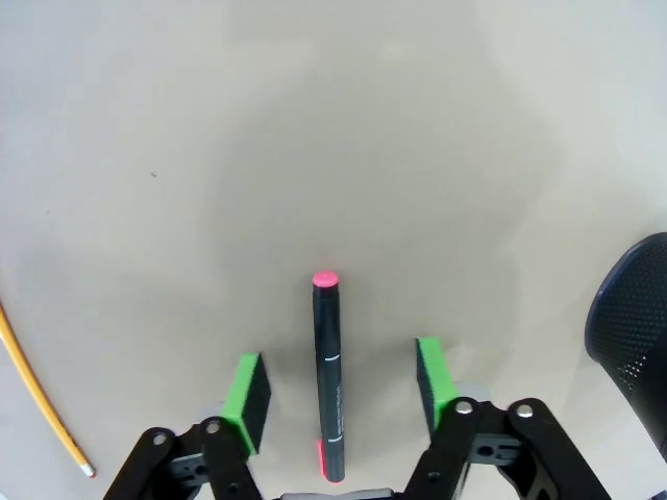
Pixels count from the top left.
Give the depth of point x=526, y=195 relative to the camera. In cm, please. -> About 12.8 cm.
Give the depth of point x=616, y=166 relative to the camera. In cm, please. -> About 12.2 cm.
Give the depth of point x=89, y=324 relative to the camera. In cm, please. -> About 14.9 cm.
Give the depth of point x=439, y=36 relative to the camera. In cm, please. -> About 10.4 cm.
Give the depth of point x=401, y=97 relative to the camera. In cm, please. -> About 11.3 cm.
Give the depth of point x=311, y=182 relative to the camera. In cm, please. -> About 12.5 cm.
